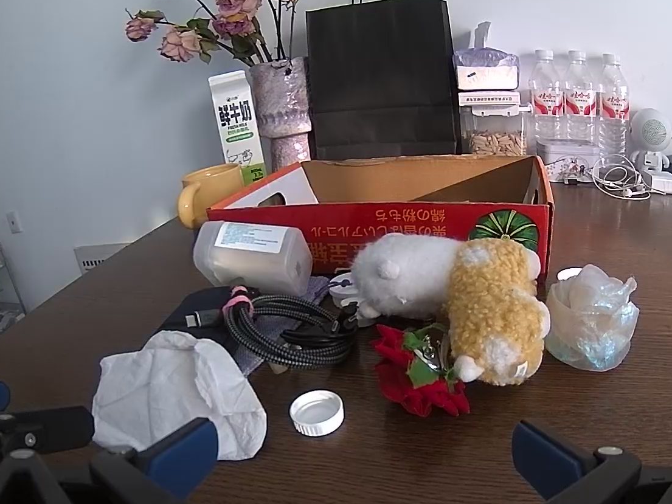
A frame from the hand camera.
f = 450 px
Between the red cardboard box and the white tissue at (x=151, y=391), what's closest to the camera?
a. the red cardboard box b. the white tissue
b.
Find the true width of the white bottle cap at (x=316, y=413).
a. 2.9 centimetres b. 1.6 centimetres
a.
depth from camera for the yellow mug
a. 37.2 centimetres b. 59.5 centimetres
b.
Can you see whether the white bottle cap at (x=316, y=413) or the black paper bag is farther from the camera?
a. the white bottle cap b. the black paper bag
b.
